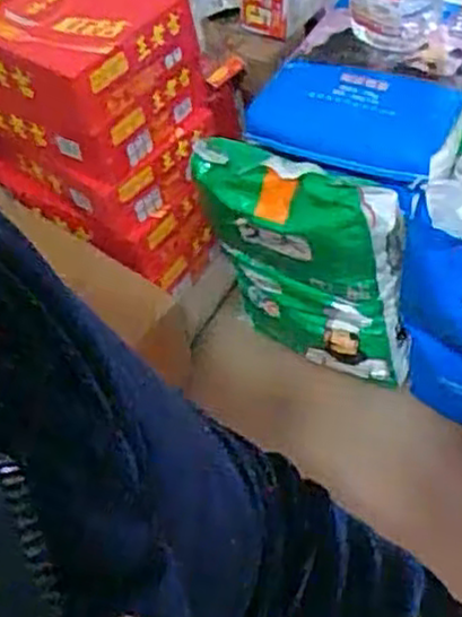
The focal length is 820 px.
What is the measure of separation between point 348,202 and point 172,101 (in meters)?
0.413

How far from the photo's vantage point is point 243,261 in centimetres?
146.2

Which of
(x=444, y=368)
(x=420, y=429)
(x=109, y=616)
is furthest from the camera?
(x=420, y=429)

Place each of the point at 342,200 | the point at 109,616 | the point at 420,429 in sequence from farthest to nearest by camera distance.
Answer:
the point at 420,429 → the point at 342,200 → the point at 109,616

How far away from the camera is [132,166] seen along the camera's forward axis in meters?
1.494

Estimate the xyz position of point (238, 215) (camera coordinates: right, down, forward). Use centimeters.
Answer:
(1.3, -15.2, 132.4)

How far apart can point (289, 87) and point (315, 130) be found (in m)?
0.097

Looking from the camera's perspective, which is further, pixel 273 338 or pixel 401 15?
pixel 273 338

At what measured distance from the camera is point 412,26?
1.407 meters

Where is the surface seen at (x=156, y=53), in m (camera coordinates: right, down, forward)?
(-0.126, -0.426, 1.338)

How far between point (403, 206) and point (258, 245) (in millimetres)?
254

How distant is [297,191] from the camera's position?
123.1 centimetres

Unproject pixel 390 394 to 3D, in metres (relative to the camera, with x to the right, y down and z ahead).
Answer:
(0.302, 0.162, 1.556)

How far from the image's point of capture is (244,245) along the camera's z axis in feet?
4.598

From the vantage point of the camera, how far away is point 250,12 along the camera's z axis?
1719 mm

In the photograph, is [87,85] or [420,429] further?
[420,429]

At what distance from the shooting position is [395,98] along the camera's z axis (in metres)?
1.342

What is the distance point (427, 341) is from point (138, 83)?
0.639 meters

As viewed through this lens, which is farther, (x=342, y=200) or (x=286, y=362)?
(x=286, y=362)

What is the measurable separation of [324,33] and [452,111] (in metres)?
0.397

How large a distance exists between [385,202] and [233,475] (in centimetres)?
96.2

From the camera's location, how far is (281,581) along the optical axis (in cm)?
36.4

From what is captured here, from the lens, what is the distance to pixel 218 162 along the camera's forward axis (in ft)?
4.267
